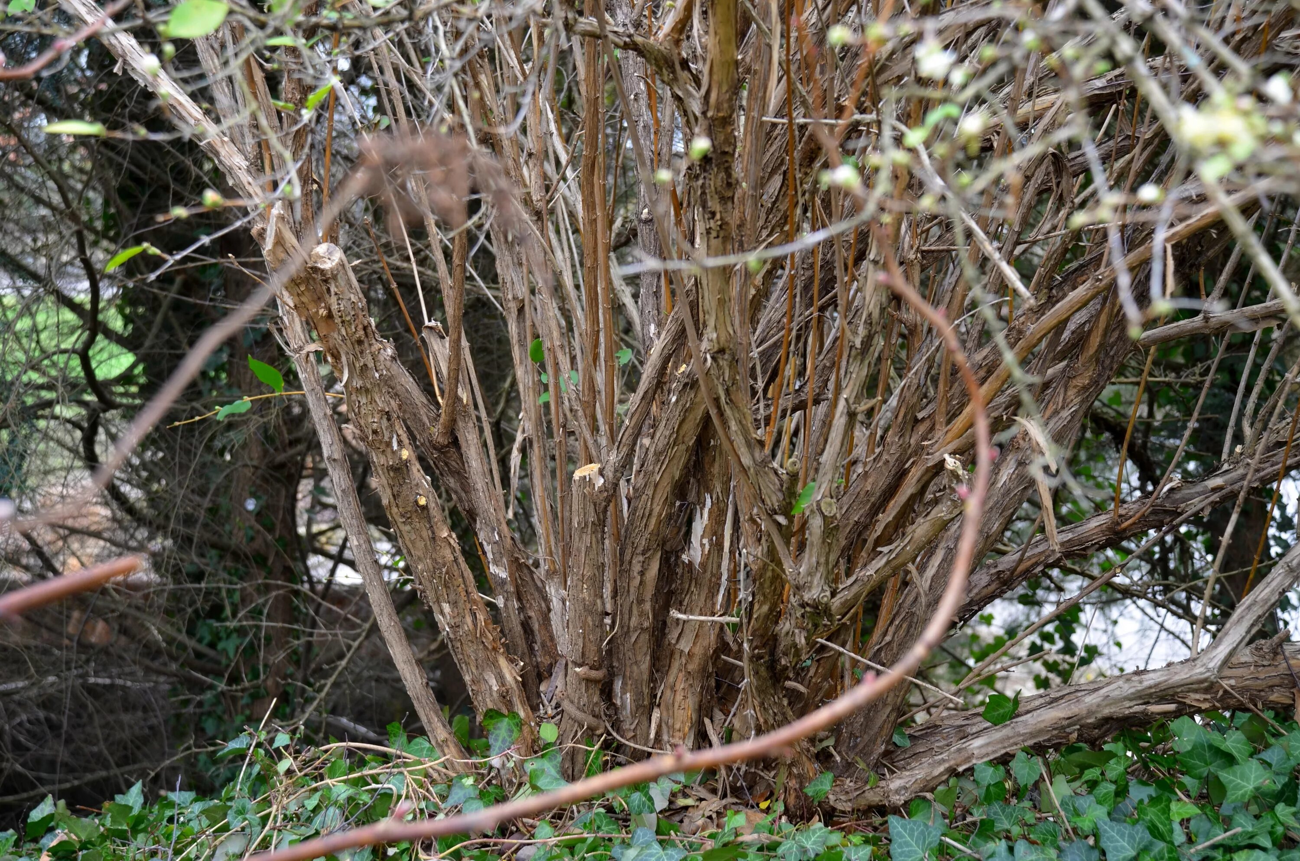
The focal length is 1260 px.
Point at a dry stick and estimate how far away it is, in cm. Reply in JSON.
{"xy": [690, 323], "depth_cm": 129.4}
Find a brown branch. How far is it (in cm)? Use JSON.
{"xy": [1218, 323], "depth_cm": 155.1}
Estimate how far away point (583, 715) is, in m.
1.73
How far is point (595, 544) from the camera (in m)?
1.65
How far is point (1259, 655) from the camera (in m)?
1.65
